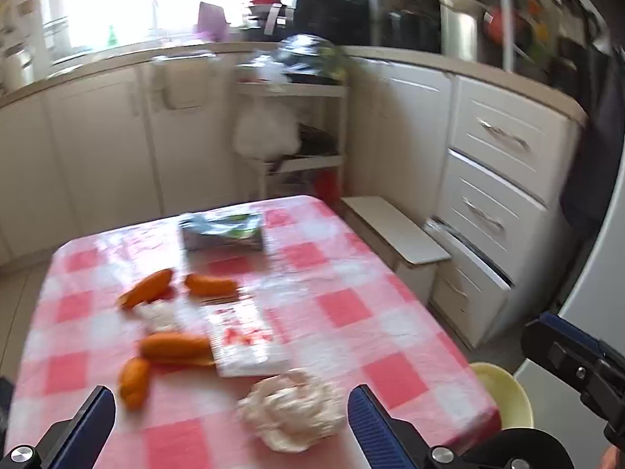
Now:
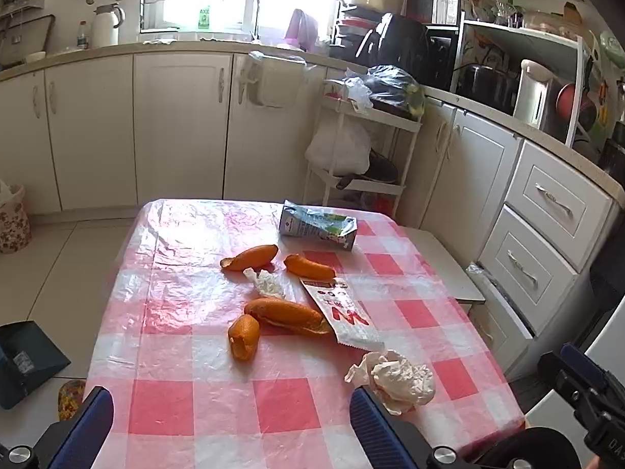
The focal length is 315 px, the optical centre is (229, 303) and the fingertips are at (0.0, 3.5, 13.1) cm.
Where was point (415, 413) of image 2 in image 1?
[330, 441]
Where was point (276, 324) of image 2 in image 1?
[167, 361]
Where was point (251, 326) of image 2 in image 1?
[136, 372]
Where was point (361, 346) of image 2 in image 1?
[257, 373]
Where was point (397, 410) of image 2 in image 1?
[302, 444]
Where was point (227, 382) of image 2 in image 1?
[120, 433]
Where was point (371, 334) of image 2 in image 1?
[273, 352]
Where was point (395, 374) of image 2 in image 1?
[288, 405]
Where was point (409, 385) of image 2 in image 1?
[310, 414]
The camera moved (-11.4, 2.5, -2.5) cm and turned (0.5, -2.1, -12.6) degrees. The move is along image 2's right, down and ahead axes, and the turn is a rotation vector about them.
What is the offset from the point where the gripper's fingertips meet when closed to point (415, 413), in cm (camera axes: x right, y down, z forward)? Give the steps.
Same point in image 1: (330, 441)
Lens distortion: too large to triangulate
Estimated depth ~ 26.4 cm
Right of the camera ~ 18.8 cm
Down from the camera ~ 11.1 cm
Offset = (right, down, depth) - fingertips = (18.8, 11.1, 26.4) - (0.0, 3.5, 13.1) = (18.8, 7.6, 13.3) cm
Between the fingers? no
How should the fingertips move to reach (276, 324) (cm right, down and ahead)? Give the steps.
Same point in image 1: (167, 361)
Lens distortion: small
Corrected for the turn = (167, 361) rotated by (-0.5, 2.1, 12.6) degrees = (167, 350)
Parallax in x = 167 - 276 = -109 px
Pixels from centre = 167 - 229 = -62 px
Depth = (focal length * move right - pixels from centre * move ahead) / parallax = (315 * (-11.4) - (-62) * (-2.5)) / (-109) = (-3591 - 155) / (-109) = -3746 / (-109) = 34.4 cm
Right of the camera = (x - centre x) * depth / focal length = (276 - 229) * 34.4 / 315 = 5.1 cm
Down from the camera = (y - centre y) * depth / focal length = (324 - 303) * 34.4 / 315 = 2.3 cm
Offset = (right, down, depth) - fingertips = (5.1, 2.3, 34.4) - (0.0, 3.5, 13.1) = (5.1, -1.2, 21.3) cm
Between the fingers? no
